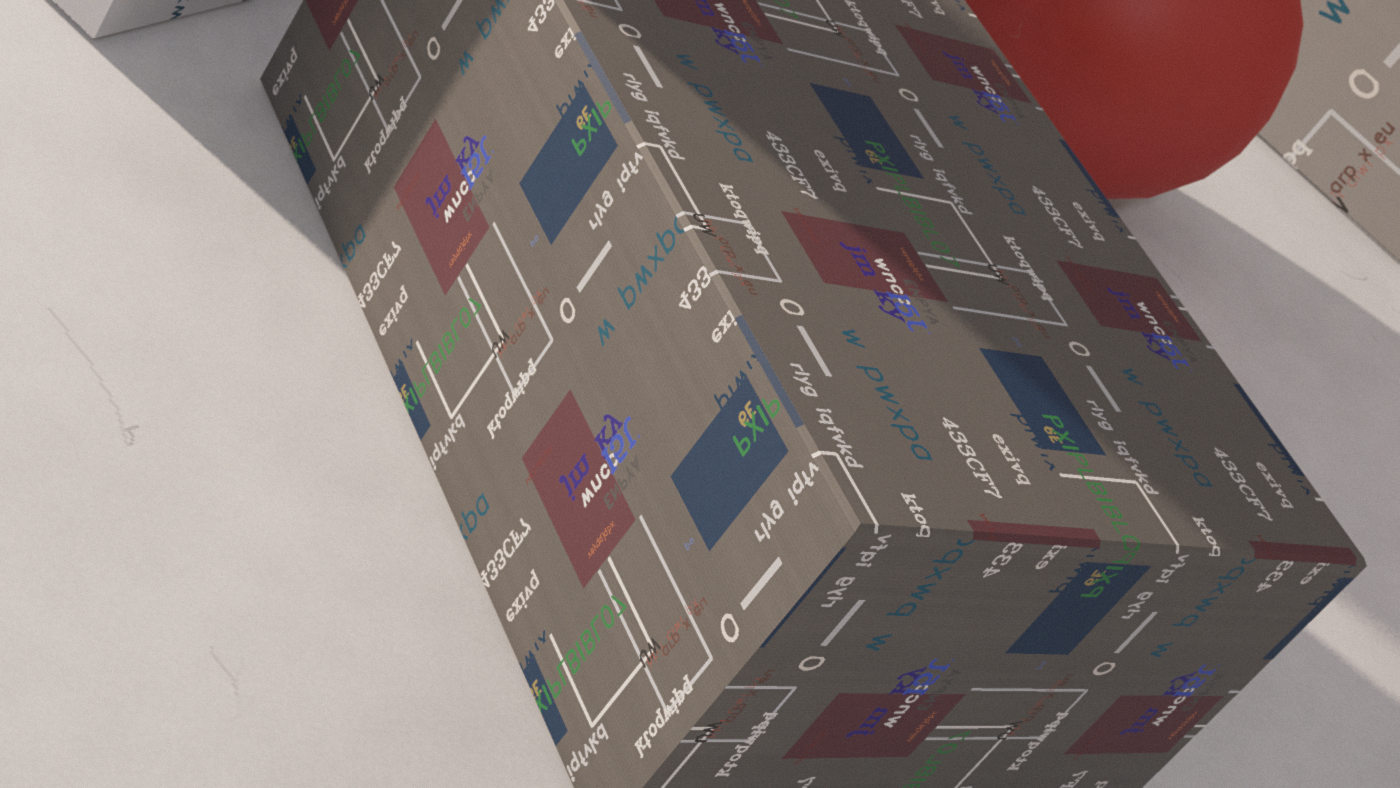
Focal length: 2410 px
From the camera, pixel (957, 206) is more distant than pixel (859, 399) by 6 cm.
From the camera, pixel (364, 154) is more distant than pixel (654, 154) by 6 cm.
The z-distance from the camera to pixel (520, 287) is 35 cm.
